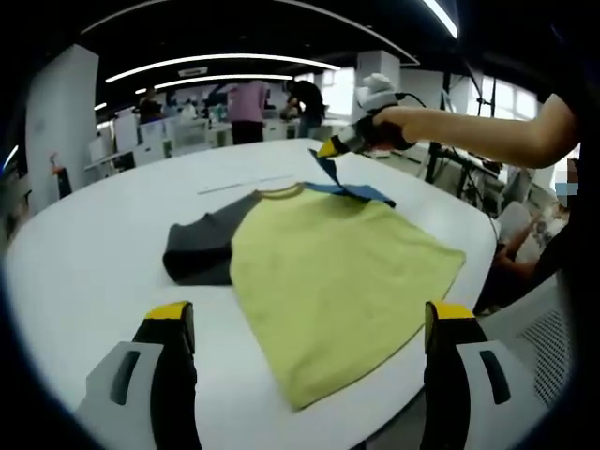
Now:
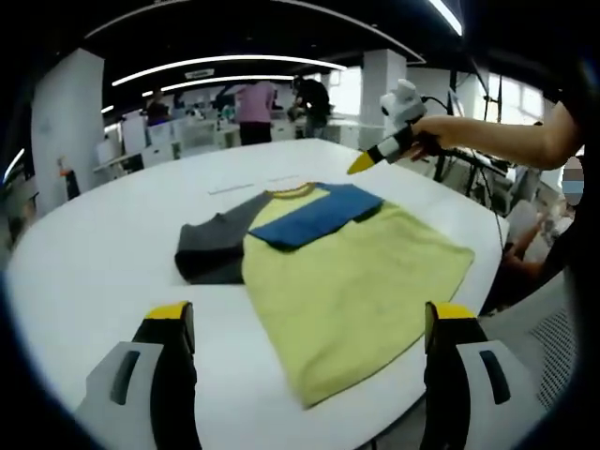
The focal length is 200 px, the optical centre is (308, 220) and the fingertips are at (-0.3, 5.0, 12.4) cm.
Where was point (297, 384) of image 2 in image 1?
[286, 387]
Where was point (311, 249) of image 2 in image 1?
[300, 250]
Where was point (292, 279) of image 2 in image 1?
[280, 281]
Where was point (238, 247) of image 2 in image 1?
[226, 247]
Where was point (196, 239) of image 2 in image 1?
[185, 239]
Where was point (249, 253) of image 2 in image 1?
[238, 254]
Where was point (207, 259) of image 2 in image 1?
[196, 260]
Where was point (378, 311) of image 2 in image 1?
[366, 314]
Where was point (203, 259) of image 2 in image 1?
[192, 259]
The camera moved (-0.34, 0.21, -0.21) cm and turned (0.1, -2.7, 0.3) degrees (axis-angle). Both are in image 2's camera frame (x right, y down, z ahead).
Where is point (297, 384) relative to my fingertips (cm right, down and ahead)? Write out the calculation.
In image 1: (286, 387)
Lens distortion: too large to triangulate
Estimated depth: about 13.8 cm
Right of the camera: about -1.0 cm
Down from the camera: about 15.3 cm
From the fingertips = (right, down, depth) - fingertips = (-1.0, 15.3, 13.8) - (-0.3, 5.0, 12.4) = (-0.7, 10.3, 1.4) cm
Between the fingers? no
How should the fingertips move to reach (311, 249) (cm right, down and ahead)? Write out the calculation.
In image 1: (300, 250)
Lens distortion: small
Without the rotation = (300, 250) rotated by (-0.1, 2.7, -0.3) degrees = (310, 250)
Disparity in x = 310 - 311 = -1 px, too small to triangulate
Estimated depth: about 30.5 cm
Right of the camera = (x - centre x) * depth / focal length = (311 - 308) * 30.5 / 200 = 0.5 cm
Down from the camera = (y - centre y) * depth / focal length = (249 - 220) * 30.5 / 200 = 4.4 cm
From the fingertips = (right, down, depth) - fingertips = (0.5, 4.4, 30.5) - (-0.3, 5.0, 12.4) = (0.8, -0.6, 18.1) cm
Between the fingers? no
